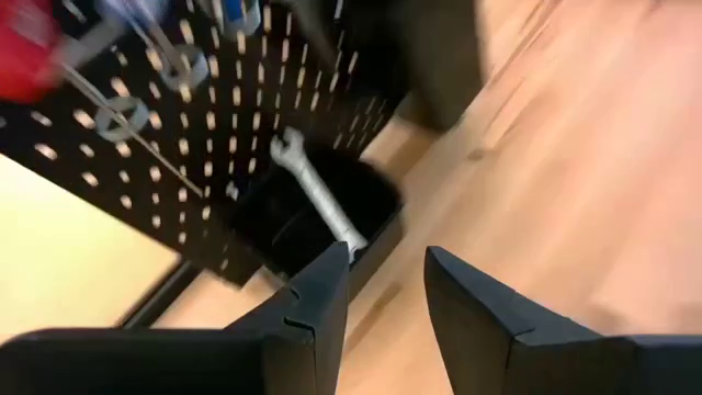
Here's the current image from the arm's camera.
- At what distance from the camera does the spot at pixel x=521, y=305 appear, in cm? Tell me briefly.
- Approximately 6.7 cm.
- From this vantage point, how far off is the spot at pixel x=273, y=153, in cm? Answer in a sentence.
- It's 28.0 cm away.
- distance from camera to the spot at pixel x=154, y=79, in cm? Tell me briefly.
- Somewhere near 19.5 cm.
